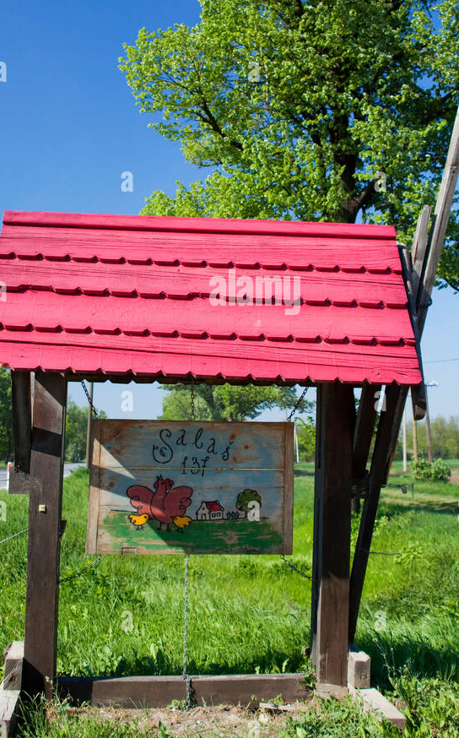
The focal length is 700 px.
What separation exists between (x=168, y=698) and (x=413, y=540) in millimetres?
9647

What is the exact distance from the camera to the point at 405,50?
1453cm

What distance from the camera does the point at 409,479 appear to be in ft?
136

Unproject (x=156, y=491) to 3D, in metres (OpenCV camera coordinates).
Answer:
(-0.49, 0.83, 4.85)

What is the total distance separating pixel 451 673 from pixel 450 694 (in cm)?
56

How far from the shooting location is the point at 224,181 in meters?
15.0

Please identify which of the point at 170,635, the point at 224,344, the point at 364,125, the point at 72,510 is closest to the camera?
the point at 224,344

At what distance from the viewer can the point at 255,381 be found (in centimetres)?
437

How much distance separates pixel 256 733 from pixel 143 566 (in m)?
7.45

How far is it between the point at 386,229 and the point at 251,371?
1676 millimetres

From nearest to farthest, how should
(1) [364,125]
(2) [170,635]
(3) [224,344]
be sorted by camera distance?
(3) [224,344] → (2) [170,635] → (1) [364,125]

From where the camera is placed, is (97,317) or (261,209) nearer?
(97,317)

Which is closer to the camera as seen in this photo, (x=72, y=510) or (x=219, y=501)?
(x=219, y=501)

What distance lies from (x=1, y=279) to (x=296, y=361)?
1975 millimetres

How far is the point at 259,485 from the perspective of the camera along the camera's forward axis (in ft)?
16.2

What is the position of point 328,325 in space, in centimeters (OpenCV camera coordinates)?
(63, -28, 443)

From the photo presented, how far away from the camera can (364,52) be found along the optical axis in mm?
14074

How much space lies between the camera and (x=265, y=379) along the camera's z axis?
4.25 m

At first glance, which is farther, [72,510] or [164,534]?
[72,510]

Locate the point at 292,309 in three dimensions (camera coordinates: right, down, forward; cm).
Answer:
(41, -38, 450)

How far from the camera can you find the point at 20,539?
10.9 meters

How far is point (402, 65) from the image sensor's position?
15.3 meters

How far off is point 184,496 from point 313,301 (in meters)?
1.59
